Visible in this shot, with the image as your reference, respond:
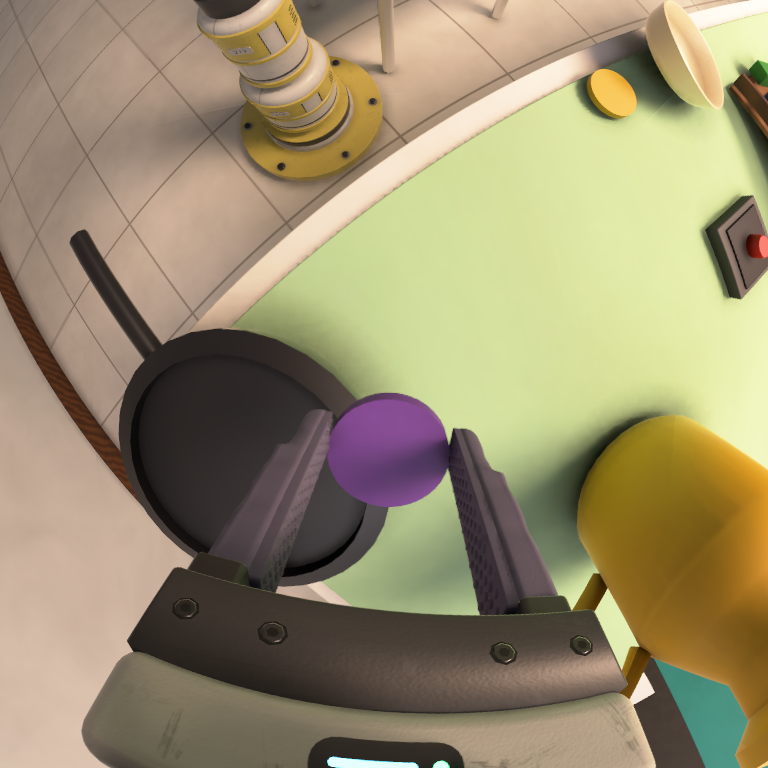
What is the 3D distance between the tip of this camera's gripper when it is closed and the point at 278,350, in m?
0.145

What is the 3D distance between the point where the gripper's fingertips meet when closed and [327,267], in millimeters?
197

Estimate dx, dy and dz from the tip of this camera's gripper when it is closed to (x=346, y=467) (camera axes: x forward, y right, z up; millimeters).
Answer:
(-4, -20, -14)

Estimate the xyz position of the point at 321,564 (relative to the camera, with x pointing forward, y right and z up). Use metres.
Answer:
(0.340, -0.063, -0.182)

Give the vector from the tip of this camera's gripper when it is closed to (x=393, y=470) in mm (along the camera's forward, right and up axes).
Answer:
(-5, 1, -15)

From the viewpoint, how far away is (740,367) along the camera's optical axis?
317 millimetres

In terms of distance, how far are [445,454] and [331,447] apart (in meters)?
0.050

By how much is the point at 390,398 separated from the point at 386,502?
51 millimetres

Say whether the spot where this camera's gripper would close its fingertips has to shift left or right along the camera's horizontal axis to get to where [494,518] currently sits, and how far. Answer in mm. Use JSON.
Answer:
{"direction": "right", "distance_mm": 29}

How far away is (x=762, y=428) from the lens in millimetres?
340

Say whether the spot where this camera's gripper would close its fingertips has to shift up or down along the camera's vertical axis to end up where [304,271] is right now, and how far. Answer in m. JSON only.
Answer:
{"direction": "up", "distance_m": 0.123}

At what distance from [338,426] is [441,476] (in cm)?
5.1

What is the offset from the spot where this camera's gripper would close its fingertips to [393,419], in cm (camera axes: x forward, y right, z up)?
(-1.2, 0.1, 0.9)

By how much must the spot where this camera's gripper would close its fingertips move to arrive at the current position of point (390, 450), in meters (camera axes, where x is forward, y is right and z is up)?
(-0.007, 0.000, -0.005)

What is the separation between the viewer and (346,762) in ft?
0.090

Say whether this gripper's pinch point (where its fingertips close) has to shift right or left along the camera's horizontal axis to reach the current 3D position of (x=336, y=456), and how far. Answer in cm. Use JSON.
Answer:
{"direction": "left", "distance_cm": 2.4}

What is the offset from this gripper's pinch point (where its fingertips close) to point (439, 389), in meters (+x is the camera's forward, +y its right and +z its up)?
(0.173, 0.048, 0.019)

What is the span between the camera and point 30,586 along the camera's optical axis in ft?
2.006

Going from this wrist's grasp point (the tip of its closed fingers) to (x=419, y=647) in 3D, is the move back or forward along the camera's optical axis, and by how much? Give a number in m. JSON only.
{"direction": "back", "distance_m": 0.119}

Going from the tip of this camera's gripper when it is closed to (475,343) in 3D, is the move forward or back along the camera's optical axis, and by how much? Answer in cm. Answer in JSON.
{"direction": "forward", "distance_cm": 15.9}
